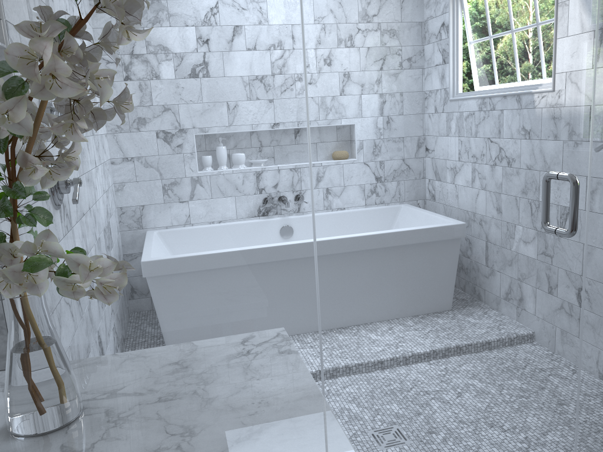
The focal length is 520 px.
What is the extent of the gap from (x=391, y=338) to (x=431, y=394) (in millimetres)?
616

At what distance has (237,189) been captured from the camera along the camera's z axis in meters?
5.31

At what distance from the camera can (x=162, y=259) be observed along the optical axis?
4.53m

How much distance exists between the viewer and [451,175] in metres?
5.05

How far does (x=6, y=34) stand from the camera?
405cm

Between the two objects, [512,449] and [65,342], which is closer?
[512,449]

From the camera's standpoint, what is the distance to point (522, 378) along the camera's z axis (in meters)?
3.65

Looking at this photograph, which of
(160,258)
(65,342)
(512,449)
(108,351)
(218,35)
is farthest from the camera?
(218,35)

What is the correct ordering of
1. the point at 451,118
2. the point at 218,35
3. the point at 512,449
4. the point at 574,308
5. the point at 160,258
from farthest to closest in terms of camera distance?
the point at 218,35 → the point at 451,118 → the point at 160,258 → the point at 574,308 → the point at 512,449

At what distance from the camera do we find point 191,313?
4.41 m

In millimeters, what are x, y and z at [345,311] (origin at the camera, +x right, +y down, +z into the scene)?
(360, 703, 4287)

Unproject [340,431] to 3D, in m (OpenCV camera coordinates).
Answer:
(0.06, 0.32, 0.82)

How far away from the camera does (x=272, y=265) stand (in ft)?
14.5

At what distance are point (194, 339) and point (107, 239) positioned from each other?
1.26 meters

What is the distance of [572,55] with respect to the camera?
4.41m

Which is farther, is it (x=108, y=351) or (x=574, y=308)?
(x=108, y=351)

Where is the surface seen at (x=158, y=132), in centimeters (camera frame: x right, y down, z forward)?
(-150, -98, 546)

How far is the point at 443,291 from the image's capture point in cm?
439

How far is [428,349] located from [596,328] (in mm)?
1218

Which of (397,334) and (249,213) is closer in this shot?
(397,334)

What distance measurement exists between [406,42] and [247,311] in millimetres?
3385

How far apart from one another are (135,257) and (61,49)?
4778 millimetres

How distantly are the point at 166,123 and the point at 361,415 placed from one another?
3.59 meters
